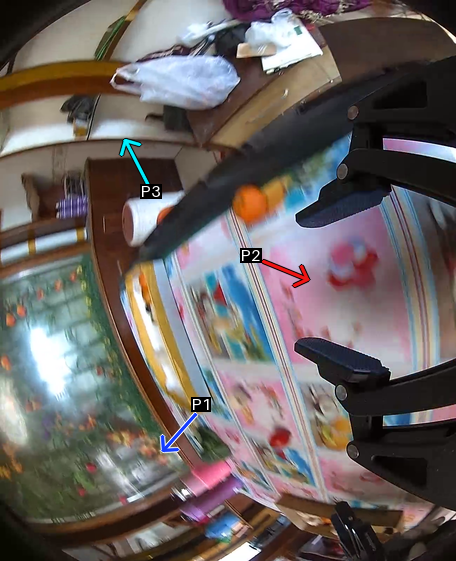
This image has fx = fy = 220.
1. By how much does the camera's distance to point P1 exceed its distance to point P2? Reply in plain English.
Around 934 millimeters deeper.
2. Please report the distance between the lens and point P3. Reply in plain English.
Roughly 822 millimeters.
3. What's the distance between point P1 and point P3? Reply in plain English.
That's roughly 1961 millimeters.
